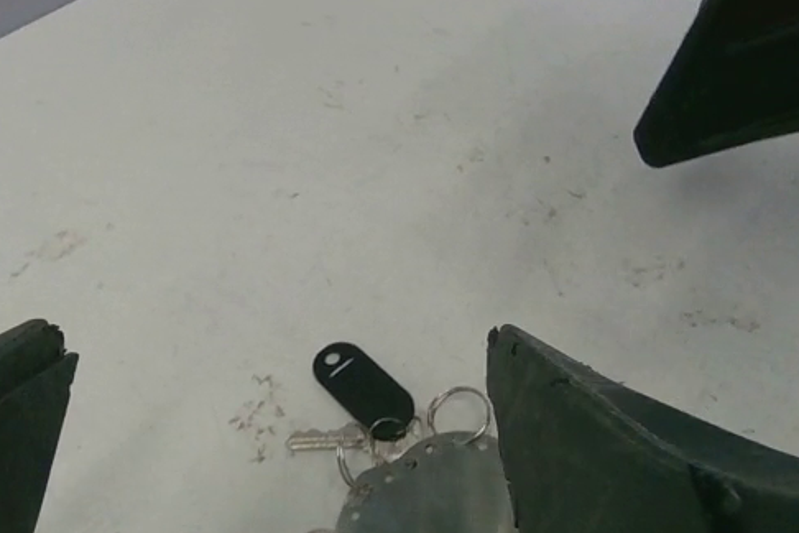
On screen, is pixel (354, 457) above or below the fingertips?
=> Below
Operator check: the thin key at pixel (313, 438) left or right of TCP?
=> Right
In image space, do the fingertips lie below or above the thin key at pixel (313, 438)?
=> Above
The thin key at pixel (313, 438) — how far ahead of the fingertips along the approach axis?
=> 0.034 m
